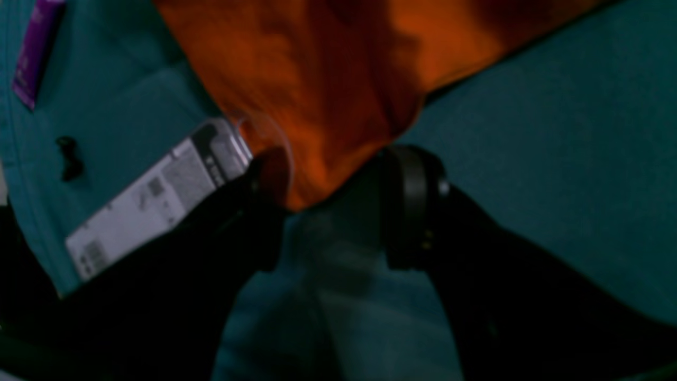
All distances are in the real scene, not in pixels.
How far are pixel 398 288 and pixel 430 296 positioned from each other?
0.01 meters

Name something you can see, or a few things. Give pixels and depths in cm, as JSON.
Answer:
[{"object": "labelled card", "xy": [153, 196], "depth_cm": 13.7}]

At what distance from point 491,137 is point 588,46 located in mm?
38

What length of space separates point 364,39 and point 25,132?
215 millimetres

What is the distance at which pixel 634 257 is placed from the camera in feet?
0.32

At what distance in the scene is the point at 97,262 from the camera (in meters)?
0.16

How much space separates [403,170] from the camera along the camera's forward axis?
0.08 m

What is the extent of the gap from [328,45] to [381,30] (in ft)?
0.07

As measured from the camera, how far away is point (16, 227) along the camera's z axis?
184mm

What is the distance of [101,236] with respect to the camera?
154 millimetres

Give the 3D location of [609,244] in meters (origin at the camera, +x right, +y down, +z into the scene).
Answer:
(0.092, 0.018, 0.099)

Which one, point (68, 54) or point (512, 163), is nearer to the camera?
point (512, 163)

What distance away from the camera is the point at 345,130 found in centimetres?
11.5

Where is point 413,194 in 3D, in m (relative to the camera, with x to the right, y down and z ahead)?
(0.019, 0.000, 0.078)

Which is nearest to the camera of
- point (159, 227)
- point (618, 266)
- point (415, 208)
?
point (415, 208)

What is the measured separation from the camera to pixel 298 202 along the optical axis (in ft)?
0.41

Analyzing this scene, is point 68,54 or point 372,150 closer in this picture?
point 372,150

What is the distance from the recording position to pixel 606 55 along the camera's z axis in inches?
3.48
